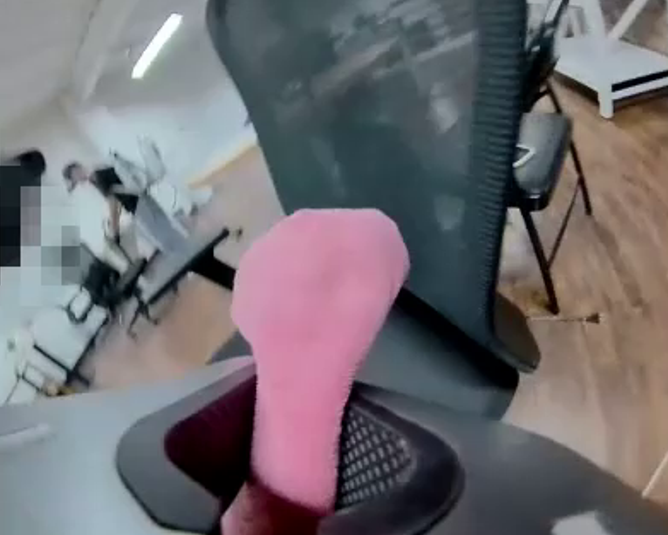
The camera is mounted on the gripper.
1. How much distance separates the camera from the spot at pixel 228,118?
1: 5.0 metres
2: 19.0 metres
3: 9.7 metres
1
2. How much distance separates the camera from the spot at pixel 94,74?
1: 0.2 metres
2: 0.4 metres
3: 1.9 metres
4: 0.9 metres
3
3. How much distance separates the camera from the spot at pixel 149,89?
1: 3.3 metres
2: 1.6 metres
1
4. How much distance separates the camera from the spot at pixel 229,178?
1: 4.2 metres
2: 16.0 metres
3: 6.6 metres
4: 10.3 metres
1
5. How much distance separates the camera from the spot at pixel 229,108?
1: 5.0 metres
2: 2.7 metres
1
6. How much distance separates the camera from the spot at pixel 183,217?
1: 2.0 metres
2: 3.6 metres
2
